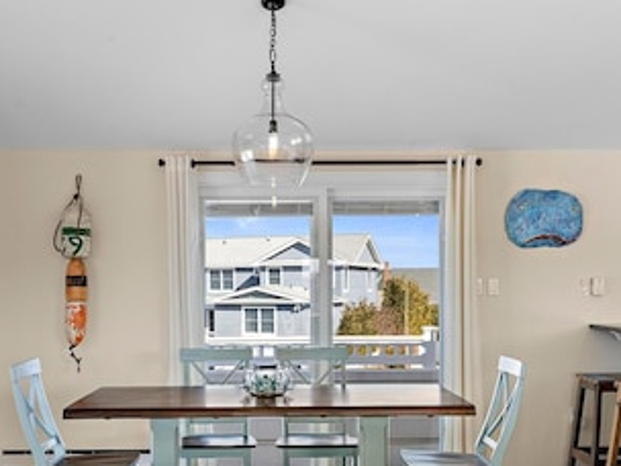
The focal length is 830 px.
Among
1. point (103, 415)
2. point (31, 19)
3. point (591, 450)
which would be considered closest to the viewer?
point (103, 415)

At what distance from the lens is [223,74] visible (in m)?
4.69

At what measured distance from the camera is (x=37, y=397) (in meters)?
4.16

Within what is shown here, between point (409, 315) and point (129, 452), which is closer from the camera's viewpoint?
point (129, 452)

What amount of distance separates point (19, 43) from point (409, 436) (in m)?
3.59

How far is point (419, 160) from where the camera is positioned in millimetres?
5531

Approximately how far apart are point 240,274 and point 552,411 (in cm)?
226

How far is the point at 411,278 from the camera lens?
569 centimetres

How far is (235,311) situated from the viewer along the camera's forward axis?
5.58m

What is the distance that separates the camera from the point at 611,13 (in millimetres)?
4262

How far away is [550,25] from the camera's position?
4.37 m

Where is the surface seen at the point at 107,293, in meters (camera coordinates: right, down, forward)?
(-1.33, 0.39, 5.38)

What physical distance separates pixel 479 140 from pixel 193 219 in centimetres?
192

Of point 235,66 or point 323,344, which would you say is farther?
point 323,344

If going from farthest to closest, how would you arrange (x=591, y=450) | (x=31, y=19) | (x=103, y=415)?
(x=591, y=450) → (x=31, y=19) → (x=103, y=415)

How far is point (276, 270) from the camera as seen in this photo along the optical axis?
5.63m

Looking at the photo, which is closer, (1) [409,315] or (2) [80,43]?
(2) [80,43]

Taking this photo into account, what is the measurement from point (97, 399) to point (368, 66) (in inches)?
91.3

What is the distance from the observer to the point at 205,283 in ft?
18.3

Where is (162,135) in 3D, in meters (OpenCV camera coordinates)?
(-0.95, -0.62, 5.28)

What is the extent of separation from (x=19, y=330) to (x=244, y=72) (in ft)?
7.44

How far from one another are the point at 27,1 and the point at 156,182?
1622mm

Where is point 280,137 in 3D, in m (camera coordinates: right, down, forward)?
(-0.12, -0.38, 3.34)
